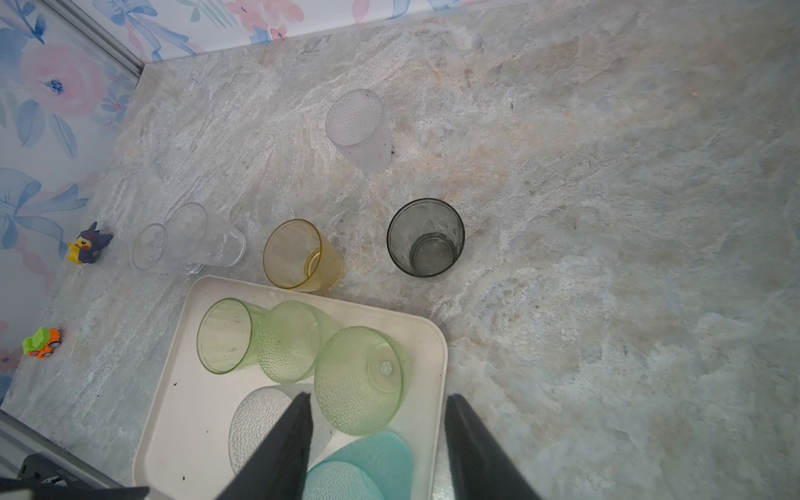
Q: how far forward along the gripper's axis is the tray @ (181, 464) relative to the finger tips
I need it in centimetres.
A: Approx. 14.7 centimetres.
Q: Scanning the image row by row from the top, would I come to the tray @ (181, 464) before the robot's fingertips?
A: No.
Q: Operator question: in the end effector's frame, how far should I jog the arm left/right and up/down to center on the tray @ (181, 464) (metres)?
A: Left by 0.251 metres, down by 0.308 metres.
